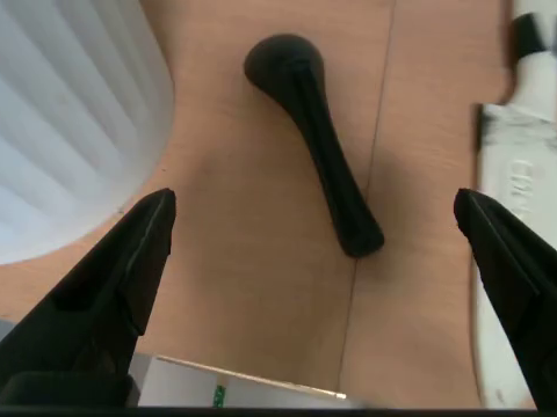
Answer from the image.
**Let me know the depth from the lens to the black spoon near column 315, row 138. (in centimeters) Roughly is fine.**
21 centimetres

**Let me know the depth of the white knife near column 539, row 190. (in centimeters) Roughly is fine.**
23 centimetres

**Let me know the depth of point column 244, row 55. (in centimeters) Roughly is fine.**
25 centimetres

